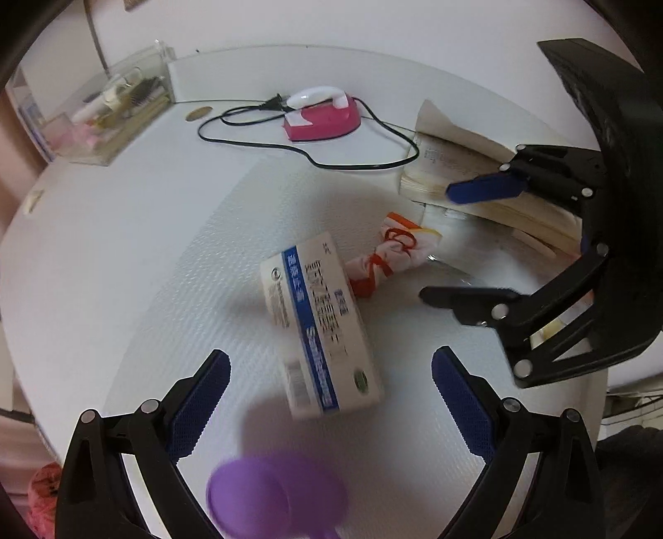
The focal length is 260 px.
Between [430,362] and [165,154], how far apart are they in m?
0.395

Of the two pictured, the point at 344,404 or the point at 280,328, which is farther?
the point at 280,328

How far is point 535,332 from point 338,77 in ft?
1.101

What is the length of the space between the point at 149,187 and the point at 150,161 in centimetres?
6.5

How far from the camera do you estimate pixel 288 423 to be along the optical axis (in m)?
0.150

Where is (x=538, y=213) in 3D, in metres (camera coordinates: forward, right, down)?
(0.173, 0.200, -0.068)

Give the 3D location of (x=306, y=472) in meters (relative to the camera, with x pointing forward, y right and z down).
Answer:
(0.136, -0.014, 0.125)

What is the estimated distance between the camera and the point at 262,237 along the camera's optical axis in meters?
0.207

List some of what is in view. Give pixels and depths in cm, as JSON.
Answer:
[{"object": "ribbed mat", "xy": [165, 299], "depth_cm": 18.5}, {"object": "matt cardboard box", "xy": [321, 328], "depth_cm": 14.7}]

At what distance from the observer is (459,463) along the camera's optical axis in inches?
5.29

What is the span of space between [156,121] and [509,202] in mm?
556

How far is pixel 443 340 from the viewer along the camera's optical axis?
0.568ft

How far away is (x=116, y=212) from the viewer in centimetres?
22.8

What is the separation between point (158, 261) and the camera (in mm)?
199

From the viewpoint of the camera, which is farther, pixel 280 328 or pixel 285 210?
pixel 285 210

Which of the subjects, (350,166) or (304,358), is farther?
(350,166)

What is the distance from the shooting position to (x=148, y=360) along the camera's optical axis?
6.41 inches

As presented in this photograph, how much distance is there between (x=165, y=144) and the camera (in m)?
0.279
